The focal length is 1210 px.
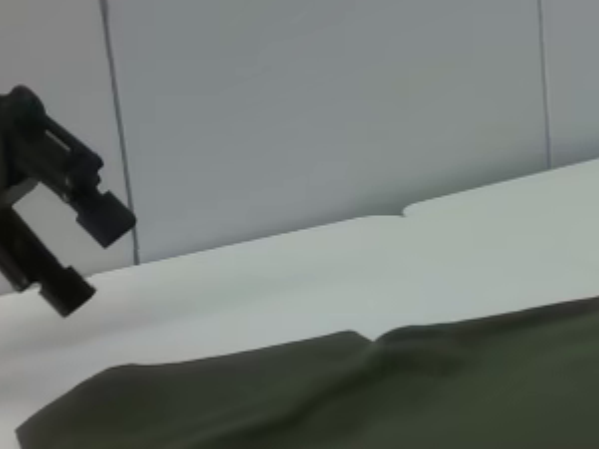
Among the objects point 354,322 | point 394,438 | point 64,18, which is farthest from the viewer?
point 64,18

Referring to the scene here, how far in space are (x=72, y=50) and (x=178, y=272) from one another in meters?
0.171

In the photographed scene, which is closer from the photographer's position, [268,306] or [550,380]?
[550,380]

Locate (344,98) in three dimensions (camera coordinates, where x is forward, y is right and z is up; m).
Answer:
(0.948, 0.035, 0.099)

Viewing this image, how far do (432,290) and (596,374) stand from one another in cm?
18.8

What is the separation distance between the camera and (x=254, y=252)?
88.1 cm

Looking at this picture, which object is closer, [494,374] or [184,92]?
[494,374]

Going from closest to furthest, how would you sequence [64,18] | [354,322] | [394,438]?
[394,438] → [354,322] → [64,18]

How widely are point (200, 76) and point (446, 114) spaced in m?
0.222

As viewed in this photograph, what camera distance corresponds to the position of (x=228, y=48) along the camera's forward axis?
0.896 meters

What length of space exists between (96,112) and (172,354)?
0.809 ft

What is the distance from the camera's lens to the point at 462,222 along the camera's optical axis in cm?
89.8

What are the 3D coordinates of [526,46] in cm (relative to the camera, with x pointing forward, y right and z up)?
(101.9, 19.4, 15.2)

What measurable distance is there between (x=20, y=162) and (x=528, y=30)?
1.793ft

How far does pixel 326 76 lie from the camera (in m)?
0.938

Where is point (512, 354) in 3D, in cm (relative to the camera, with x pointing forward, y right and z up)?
(59.6, 10.5, -6.4)

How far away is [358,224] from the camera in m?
0.934

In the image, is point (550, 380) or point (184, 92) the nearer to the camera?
point (550, 380)

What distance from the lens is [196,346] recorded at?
2.266ft

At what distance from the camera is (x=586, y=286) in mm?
709

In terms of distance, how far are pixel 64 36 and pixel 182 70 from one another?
0.089m

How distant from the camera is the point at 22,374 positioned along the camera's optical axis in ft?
2.233

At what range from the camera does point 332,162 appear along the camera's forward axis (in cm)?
95.3
